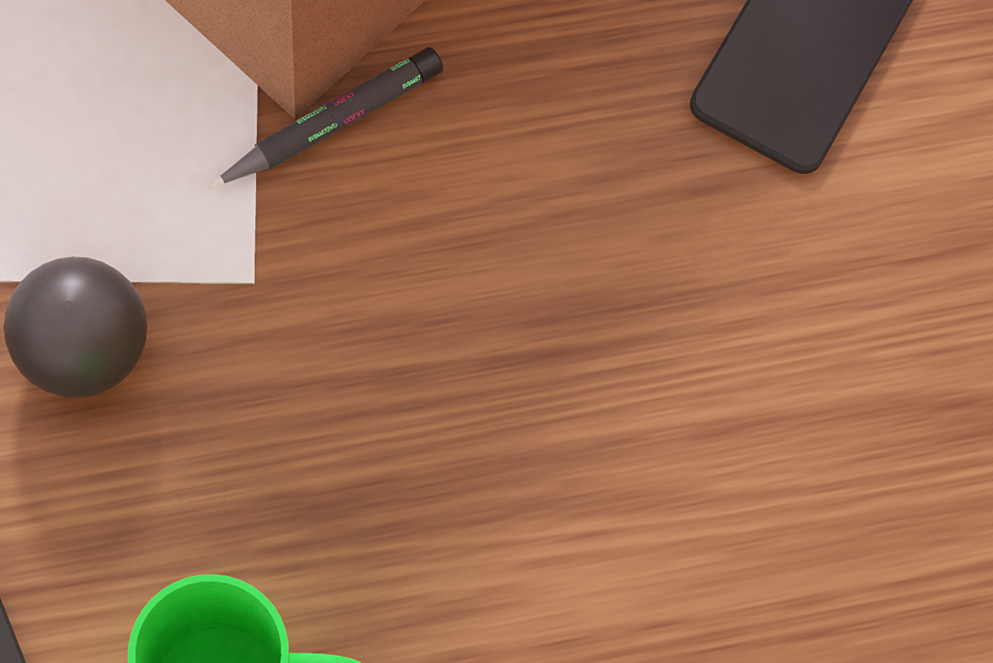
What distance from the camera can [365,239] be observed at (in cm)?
118.0

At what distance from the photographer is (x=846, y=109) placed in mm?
1211

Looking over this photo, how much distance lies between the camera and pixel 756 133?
1.203 metres

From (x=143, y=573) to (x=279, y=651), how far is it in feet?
0.313

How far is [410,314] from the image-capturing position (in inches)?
46.03

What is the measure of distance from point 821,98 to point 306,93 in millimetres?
262

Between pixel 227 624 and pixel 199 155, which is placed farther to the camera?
pixel 199 155

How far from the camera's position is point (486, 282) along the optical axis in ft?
3.862

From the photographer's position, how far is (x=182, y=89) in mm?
1197

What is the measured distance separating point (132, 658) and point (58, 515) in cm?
14.5

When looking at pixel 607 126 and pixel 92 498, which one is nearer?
pixel 92 498

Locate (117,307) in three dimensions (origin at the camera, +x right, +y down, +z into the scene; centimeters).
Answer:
(-17.5, -1.1, 109.9)

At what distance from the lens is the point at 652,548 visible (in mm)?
1140

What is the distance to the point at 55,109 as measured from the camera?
3.899ft

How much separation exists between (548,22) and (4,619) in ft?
1.338

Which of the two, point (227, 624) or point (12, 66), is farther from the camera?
point (12, 66)

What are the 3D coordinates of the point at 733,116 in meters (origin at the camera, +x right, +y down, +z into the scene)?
(0.120, -0.109, 1.206)
